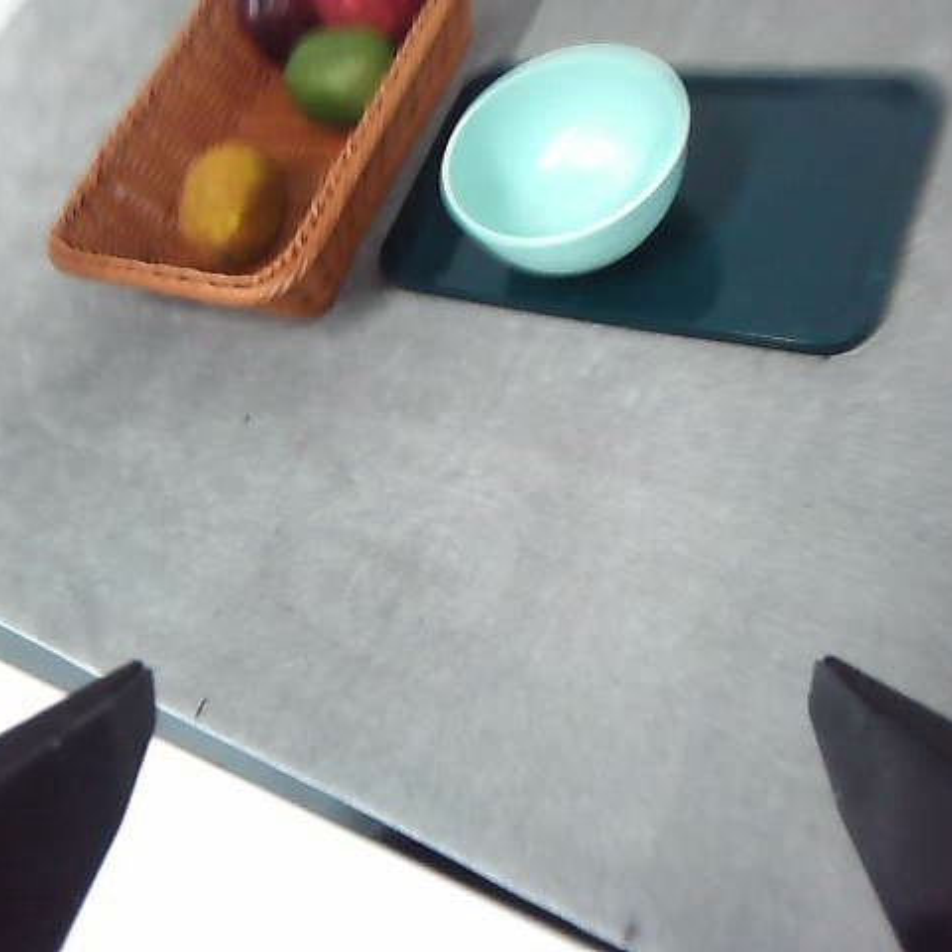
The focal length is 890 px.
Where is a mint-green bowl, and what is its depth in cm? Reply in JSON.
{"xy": [566, 155], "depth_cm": 47.9}
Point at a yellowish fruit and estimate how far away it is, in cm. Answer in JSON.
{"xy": [229, 199], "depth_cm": 50.1}
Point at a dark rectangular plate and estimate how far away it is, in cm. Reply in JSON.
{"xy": [804, 219], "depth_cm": 42.5}
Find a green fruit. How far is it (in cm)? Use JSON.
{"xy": [340, 72], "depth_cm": 51.2}
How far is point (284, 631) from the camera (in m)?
0.429
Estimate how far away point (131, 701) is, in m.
0.117
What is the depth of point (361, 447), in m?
0.461
